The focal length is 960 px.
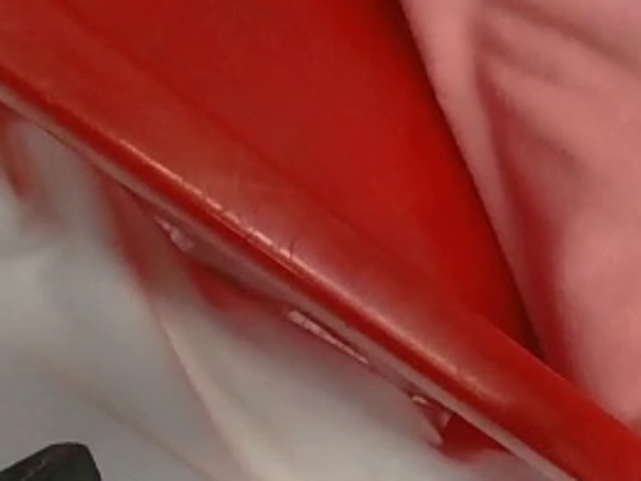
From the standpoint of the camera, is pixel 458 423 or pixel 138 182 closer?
pixel 138 182

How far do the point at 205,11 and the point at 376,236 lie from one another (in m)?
0.064

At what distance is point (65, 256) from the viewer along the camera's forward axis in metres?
0.196

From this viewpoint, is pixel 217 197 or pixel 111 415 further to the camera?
pixel 111 415

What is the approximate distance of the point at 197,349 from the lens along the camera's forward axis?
0.671 feet

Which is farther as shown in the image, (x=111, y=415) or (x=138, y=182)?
(x=111, y=415)

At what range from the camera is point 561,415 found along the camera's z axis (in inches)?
6.27

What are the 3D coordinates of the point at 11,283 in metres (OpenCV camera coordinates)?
(-0.061, 0.009, 0.198)

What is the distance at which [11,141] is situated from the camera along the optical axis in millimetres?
180

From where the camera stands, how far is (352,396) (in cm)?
21.5

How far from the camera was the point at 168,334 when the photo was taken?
20.2 cm

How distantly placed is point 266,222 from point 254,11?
3.66 inches

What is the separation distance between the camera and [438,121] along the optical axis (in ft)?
0.782

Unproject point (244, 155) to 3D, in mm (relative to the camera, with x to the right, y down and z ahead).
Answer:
(-11, -12, 140)

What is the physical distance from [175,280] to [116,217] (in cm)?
1.8

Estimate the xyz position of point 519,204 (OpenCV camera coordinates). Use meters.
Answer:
(0.048, -0.008, 0.226)

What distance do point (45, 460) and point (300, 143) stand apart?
10.7 cm

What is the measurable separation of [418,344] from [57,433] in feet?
0.290

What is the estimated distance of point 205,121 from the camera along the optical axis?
138mm

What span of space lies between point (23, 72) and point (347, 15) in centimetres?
11.4

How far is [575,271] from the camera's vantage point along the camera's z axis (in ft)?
0.705
